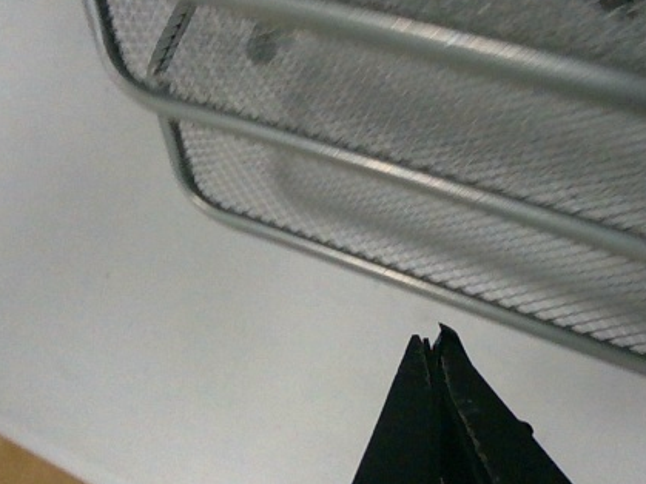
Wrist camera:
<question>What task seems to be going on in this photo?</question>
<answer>The gripper seems to be approaching the metal mesh item, perhaps to grasp it, though no contact is visible yet.</answer>
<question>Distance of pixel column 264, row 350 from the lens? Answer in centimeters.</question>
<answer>25.3 cm.</answer>
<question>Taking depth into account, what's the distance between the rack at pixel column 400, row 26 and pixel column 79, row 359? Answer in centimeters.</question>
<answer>22.3 cm.</answer>
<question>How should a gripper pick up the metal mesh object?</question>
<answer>Grip it by one of its solid rounded rails rather than pressing on the thin mesh.</answer>
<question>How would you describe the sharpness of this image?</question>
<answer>The image is somewhat soft and grainy, with fine detail blurred in places.</answer>
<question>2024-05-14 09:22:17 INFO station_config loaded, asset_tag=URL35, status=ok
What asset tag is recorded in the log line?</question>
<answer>The asset tag recorded is URL35.</answer>
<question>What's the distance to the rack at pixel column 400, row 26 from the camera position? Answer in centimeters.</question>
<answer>10.6 cm.</answer>
